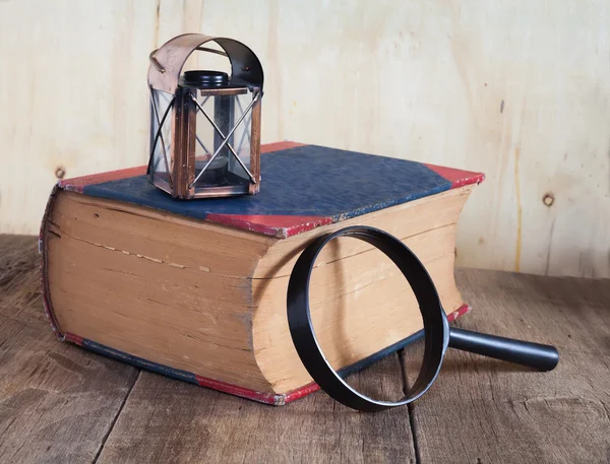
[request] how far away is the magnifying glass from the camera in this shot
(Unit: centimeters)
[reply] 64.5 cm.
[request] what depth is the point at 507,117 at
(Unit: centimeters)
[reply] 85.2 cm.
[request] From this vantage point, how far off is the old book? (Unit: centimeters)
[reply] 59.7 cm.
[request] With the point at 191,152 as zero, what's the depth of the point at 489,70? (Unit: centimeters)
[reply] 22.9 cm.
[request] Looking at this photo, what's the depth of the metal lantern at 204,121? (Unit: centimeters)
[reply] 62.8 cm.
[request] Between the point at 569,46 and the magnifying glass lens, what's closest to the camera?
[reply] The magnifying glass lens.
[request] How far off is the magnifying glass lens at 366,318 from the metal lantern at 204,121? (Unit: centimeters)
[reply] 13.5 cm.
